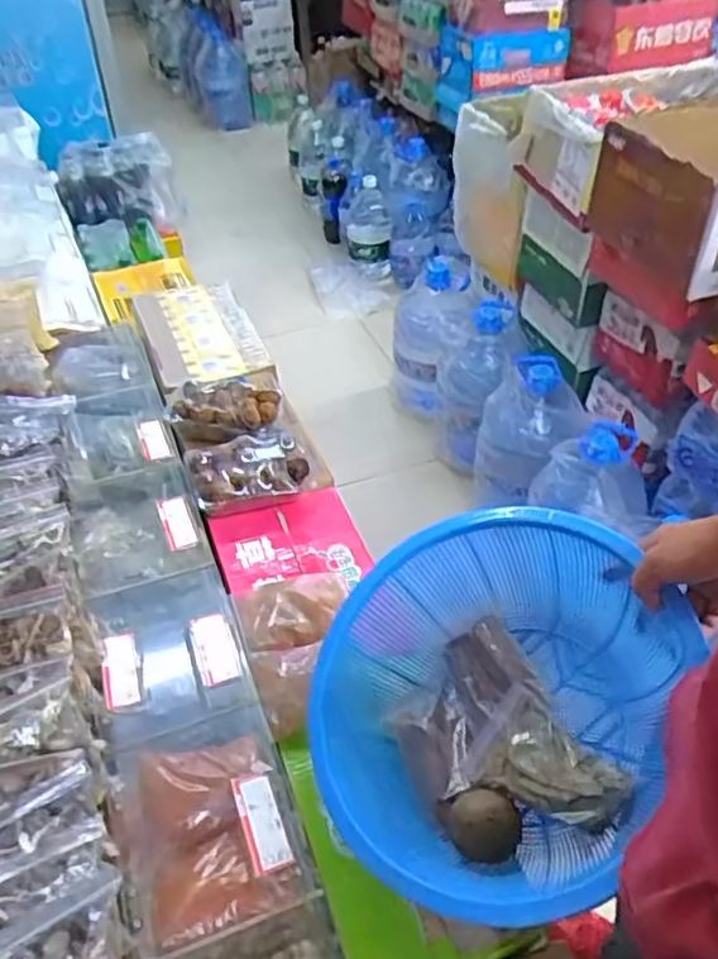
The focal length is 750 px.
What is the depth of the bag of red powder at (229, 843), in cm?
69.6
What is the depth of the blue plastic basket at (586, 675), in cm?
70.0
